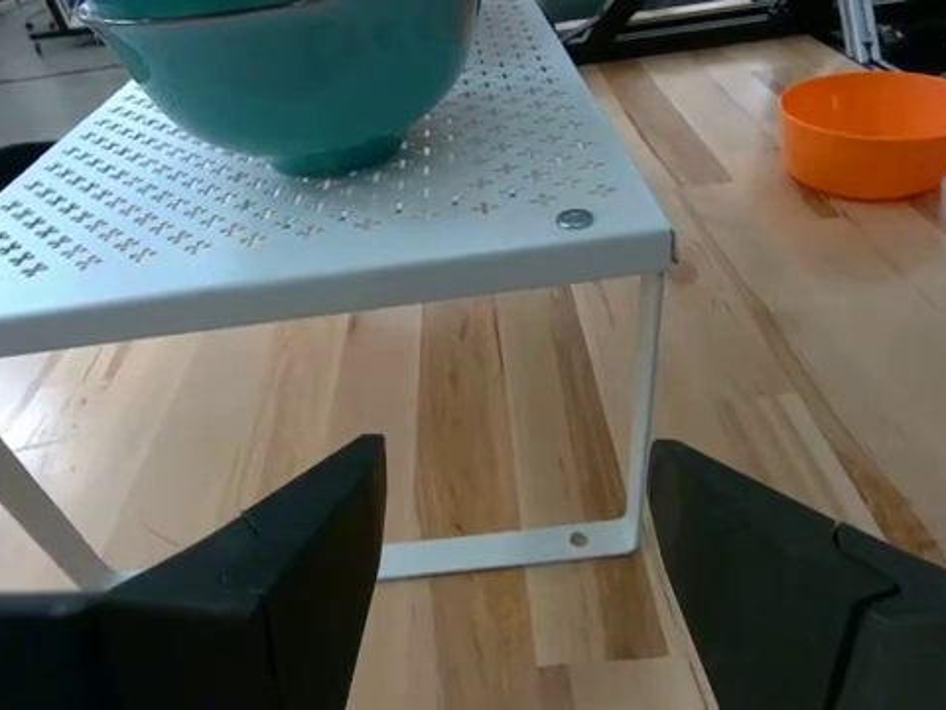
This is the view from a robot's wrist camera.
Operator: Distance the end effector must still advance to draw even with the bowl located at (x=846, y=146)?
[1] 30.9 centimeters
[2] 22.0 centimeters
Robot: [1] 30.9 centimeters
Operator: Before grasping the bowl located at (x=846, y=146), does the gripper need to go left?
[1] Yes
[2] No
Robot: [2] No
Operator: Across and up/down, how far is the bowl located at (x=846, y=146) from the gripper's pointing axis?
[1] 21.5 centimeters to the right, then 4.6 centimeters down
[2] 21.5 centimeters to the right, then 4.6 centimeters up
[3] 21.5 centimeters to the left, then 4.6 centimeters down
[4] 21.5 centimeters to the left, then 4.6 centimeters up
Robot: [2] 21.5 centimeters to the right, then 4.6 centimeters up
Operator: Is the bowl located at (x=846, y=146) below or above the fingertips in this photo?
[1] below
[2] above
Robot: [2] above
